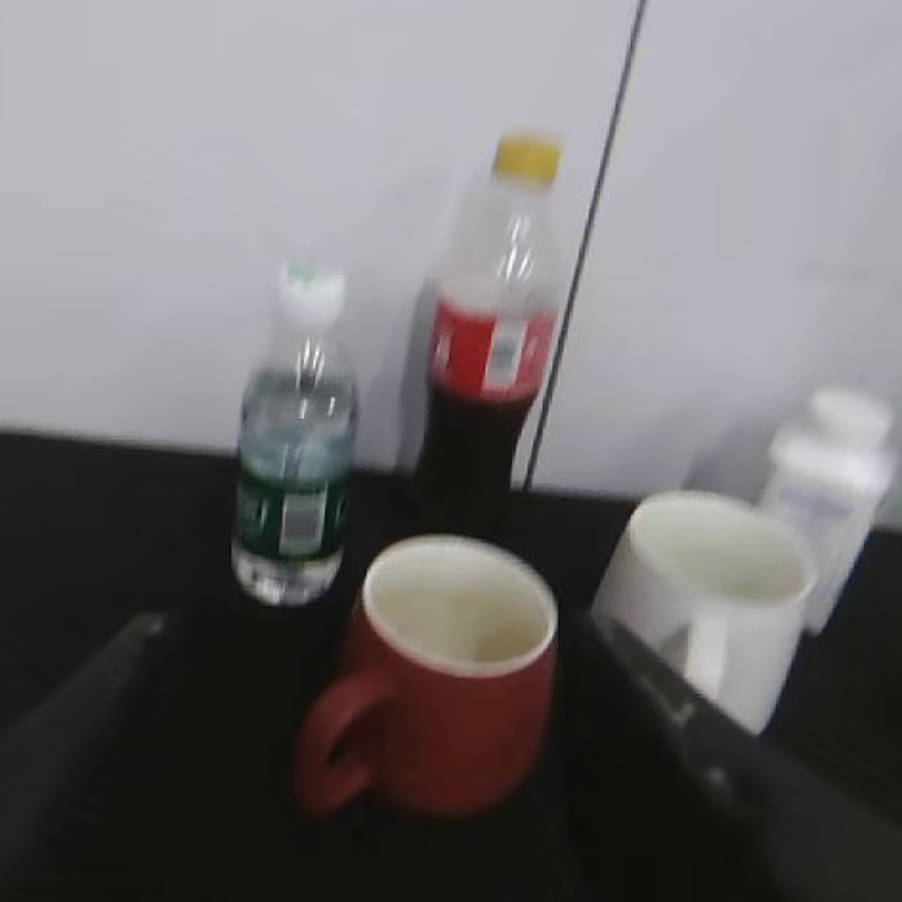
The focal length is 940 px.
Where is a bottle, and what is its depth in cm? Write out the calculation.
Location: (299, 406)
Edges: (280, 602), (314, 269)
Apparent span = √((314 − 280)² + (602 − 269)²) = 335 px
Physical span ≈ 17.0 cm
Distance from the camera = focal length × physical span / apparent span = 940 × 17.0 / 335 = 47.7 cm
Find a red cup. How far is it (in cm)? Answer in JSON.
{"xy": [430, 721], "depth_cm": 35.2}
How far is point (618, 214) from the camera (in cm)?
53.0
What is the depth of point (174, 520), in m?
0.534
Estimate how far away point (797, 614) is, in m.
0.405
